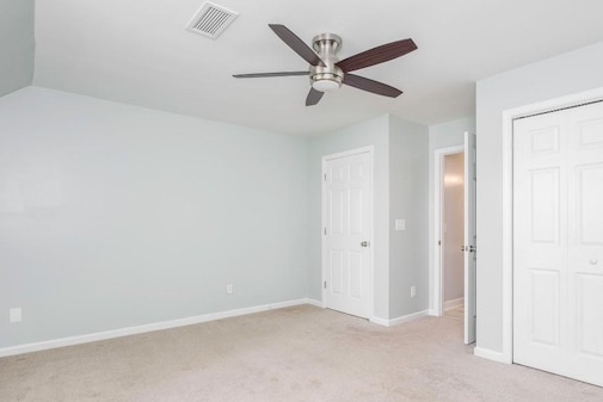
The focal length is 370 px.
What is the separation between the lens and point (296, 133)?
207 inches

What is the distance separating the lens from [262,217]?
16.6 ft

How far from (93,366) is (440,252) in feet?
13.0

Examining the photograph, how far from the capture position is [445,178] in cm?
505

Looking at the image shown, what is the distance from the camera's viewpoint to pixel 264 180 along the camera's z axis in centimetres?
510

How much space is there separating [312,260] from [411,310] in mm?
1604

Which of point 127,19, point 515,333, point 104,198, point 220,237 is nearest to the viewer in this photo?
point 127,19

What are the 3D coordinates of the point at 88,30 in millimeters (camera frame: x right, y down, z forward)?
(-1407, -1132, 2577)

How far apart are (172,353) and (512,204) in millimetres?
3319

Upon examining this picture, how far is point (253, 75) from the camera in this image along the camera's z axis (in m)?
2.53

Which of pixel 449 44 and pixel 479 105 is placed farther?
pixel 479 105

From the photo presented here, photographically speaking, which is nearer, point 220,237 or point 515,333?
point 515,333

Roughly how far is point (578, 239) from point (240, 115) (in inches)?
141

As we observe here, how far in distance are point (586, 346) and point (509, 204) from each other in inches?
47.3

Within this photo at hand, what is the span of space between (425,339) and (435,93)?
2.50 m

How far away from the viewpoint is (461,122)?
14.7 ft

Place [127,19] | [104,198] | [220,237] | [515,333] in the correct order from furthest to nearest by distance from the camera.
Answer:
[220,237]
[104,198]
[515,333]
[127,19]

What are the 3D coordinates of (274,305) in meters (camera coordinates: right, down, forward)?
(-0.37, 1.47, 5.07)

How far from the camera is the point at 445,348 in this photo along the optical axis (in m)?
3.34

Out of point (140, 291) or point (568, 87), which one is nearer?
point (568, 87)

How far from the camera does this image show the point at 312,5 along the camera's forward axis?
222 centimetres

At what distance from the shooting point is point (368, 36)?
2.53 meters

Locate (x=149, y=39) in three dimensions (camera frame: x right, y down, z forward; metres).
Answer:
(-1.06, -1.13, 2.69)
